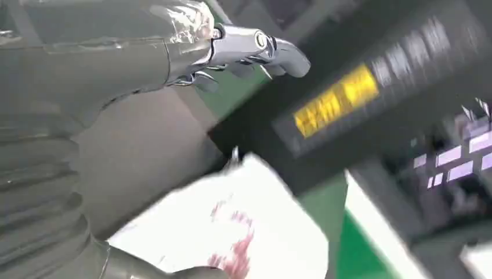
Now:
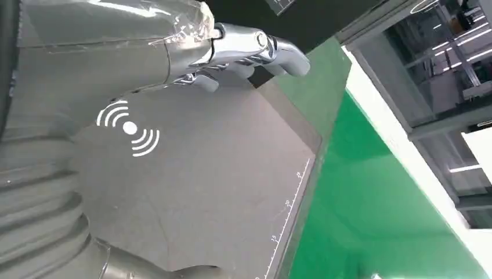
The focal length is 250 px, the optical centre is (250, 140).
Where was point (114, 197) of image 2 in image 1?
out of view
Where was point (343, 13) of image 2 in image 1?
[353, 162]
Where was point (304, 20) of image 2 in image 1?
[319, 162]
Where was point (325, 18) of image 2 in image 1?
[338, 164]
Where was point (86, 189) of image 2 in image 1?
out of view
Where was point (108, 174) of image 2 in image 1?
out of view
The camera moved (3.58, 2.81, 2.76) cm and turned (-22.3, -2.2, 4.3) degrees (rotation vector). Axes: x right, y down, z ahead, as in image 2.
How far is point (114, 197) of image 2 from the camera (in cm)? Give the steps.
Same point in image 1: out of view, so can't triangulate
Depth ≈ 19.2 cm
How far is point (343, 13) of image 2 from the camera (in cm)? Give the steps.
Same point in image 1: (353, 162)
Lens distortion: small
Corrected for the turn = (353, 162) rotated by (22.3, 2.2, -4.3) degrees = (368, 53)
Shift in y = 53 - 13 = 40 px
Pixels from centre = 53 - 140 = -87 px
Depth = (focal length · move down - pixels from centre · move ahead) / shift = (250 · 2.81 - (-87) · 2.76) / 40 = (702.5 - (-240.12)) / 40 = 942.62 / 40 = 23.6 cm
